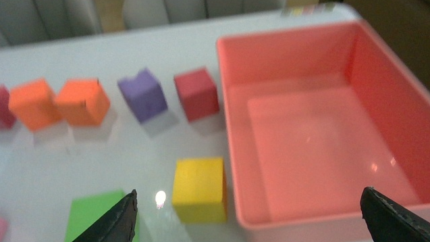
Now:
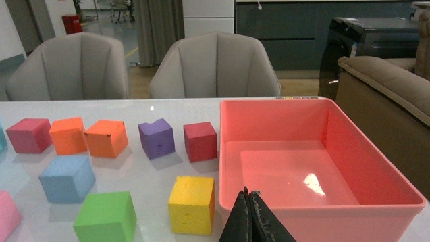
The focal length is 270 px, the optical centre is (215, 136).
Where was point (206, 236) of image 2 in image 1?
[222, 225]
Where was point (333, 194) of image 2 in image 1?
[364, 150]
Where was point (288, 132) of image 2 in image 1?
[304, 67]
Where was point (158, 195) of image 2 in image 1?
[158, 174]
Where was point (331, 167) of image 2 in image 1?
[359, 111]
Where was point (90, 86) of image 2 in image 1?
[51, 21]
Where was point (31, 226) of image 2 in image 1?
[19, 233]
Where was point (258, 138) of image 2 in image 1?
[267, 78]
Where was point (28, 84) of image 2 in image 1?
out of view
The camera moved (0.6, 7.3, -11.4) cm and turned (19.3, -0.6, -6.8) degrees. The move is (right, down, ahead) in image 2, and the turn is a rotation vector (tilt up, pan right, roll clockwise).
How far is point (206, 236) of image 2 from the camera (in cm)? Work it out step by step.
In image 1: (222, 225)
Lens distortion: small
With the camera's turn undone = (222, 225) rotated by (-19.3, 0.6, 6.8) degrees = (208, 344)
Disparity in y = 344 − 236 = 108 px
Pixels from centre = 344 − 136 = 208 px
Depth = (focal length × move down − pixels from centre × move ahead) ÷ disparity = (270 × 7.3 − 208 × (-11.4)) ÷ 108 = (1971 − (-2371.2)) ÷ 108 = 4342.2 ÷ 108 = 40.2 cm
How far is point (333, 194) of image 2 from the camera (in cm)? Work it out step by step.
In image 1: (364, 150)
Lens distortion: small
With the camera's turn undone = (364, 150) rotated by (-19.3, 0.6, 6.8) degrees = (373, 267)
Disparity in y = 267 − 194 = 73 px
Pixels from centre = 267 − 136 = 131 px
Depth = (focal length × move down − pixels from centre × move ahead) ÷ disparity = (270 × 7.3 − 131 × (-11.4)) ÷ 73 = (1971 − (-1493.4)) ÷ 73 = 3464.4 ÷ 73 = 47.5 cm
